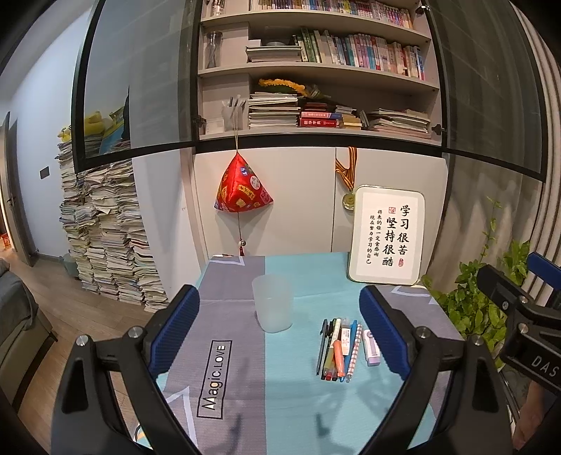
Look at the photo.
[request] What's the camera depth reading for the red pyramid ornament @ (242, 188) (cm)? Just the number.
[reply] 63.3
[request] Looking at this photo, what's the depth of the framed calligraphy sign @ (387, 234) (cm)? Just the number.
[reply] 48.6
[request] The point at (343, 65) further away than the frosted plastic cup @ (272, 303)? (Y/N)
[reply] Y.
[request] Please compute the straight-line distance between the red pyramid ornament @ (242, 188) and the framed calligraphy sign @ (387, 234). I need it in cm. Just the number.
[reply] 42.9
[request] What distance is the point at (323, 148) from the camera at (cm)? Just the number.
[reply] 70.4
